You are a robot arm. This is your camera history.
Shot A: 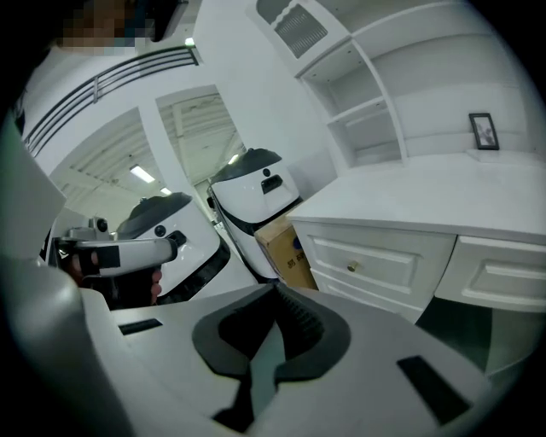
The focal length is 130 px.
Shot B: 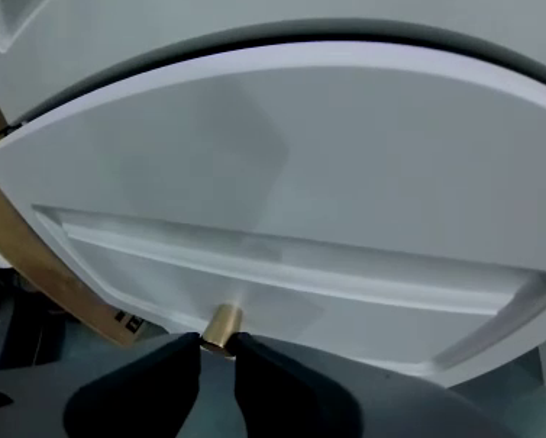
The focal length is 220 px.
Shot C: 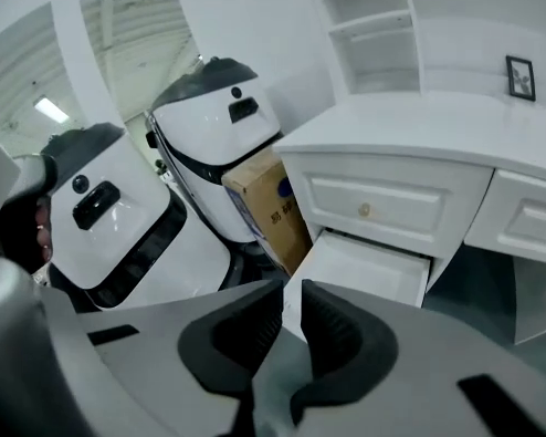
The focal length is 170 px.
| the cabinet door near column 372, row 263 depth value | 17.1 inches |
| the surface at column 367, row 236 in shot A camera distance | 9.2 inches |
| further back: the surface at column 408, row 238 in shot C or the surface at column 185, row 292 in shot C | The surface at column 185, row 292 in shot C |
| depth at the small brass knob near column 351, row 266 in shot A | 11.2 inches |
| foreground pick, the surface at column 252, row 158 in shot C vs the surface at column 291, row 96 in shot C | The surface at column 252, row 158 in shot C |
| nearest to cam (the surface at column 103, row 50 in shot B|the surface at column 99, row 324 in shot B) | The surface at column 103, row 50 in shot B |
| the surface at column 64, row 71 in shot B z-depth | 3.0 inches |
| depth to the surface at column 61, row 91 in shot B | 3.2 inches |
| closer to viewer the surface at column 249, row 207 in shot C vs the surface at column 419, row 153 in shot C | The surface at column 419, row 153 in shot C |
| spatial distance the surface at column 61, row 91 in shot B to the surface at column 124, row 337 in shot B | 21.3 inches |
